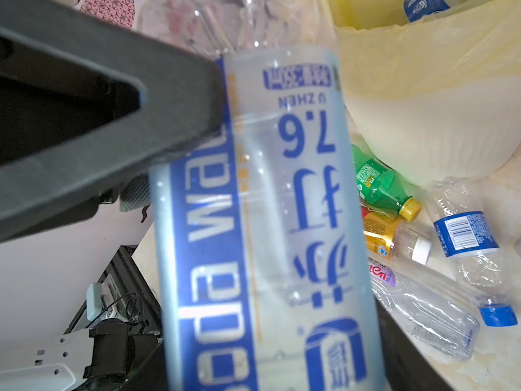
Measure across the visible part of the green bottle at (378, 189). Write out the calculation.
Real size ≈ 5.9 cm
Edge pixels: (369, 204), (391, 169)
Size in pixels = √((391 − 369)² + (204 − 169)²) = 41 px
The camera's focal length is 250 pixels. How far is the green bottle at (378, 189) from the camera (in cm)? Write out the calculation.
Distance from the camera = focal length × real size / size in pixels = 250 × 5.9 / 41 = 36.0 cm
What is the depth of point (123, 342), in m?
0.385
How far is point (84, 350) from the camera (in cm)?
34.7
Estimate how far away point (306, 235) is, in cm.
5.4
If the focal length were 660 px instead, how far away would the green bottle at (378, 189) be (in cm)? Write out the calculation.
Distance from the camera = focal length × real size / size in pixels = 660 × 5.9 / 41 = 95.0 cm
